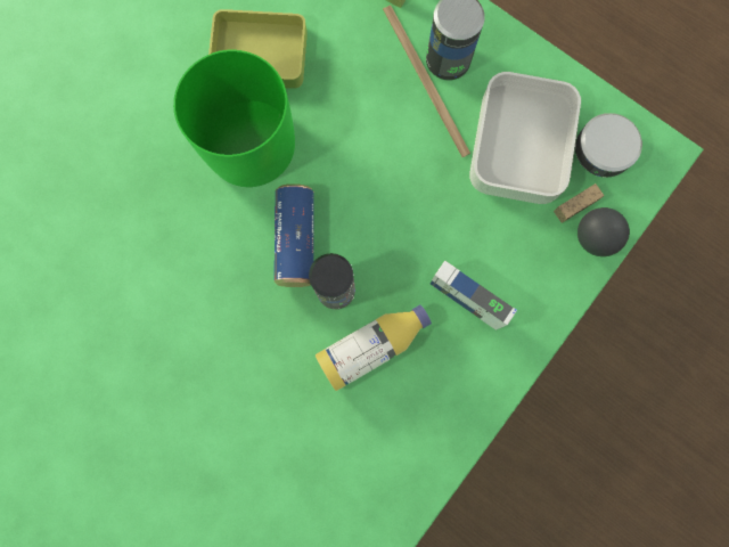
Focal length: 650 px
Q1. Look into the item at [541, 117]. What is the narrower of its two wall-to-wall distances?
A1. About 12.4 centimeters.

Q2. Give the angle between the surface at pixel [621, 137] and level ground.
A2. About 0 deg.

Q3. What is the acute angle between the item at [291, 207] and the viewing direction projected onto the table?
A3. About 0 deg.

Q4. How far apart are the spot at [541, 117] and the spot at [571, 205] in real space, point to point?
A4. About 14.2 centimeters.

